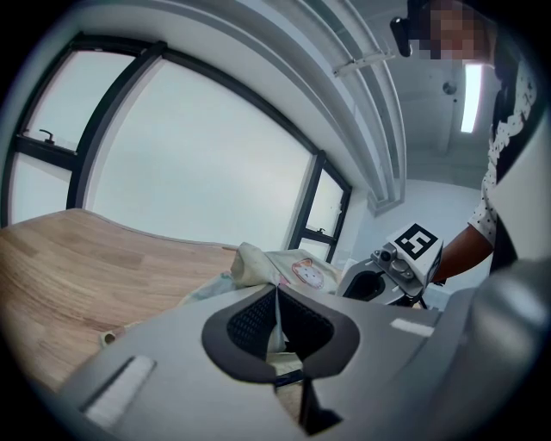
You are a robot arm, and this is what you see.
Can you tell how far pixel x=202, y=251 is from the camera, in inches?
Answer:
Close to 16.6 inches.
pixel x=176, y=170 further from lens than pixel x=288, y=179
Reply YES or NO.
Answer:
NO
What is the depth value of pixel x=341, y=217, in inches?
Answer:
Around 67.6 inches.
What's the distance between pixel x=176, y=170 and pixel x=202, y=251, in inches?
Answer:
I'd say 22.4 inches.
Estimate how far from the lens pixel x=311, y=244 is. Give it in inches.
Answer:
Pixel x=311, y=244 sits about 57.8 inches away.
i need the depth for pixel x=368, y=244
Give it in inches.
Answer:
Depth: 72.2 inches.
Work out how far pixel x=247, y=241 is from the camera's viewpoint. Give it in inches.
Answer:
Maybe 40.2 inches.
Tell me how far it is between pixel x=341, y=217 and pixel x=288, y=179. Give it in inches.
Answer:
approx 41.9 inches
